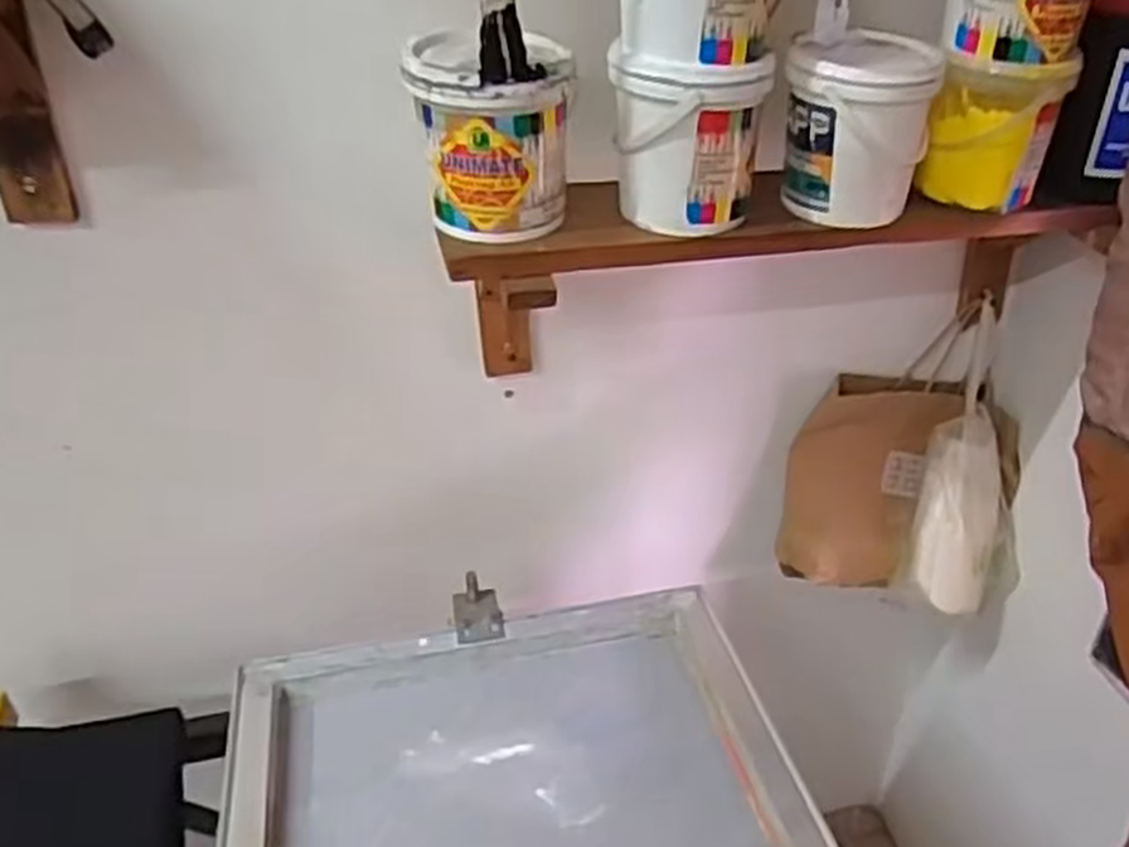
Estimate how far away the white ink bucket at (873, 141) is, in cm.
81.0
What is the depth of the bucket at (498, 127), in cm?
75.4
